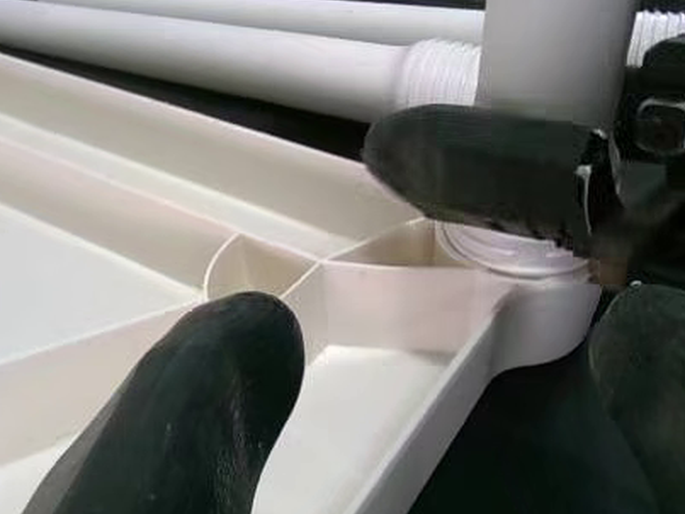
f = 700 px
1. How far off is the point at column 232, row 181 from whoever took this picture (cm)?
26.5 cm.
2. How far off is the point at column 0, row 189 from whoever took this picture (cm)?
26.0 cm.
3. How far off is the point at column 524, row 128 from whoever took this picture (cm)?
15.4 cm.
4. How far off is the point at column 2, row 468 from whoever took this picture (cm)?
16.5 cm.
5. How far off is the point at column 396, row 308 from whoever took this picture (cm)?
19.3 cm.
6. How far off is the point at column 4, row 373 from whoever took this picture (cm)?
15.8 cm.
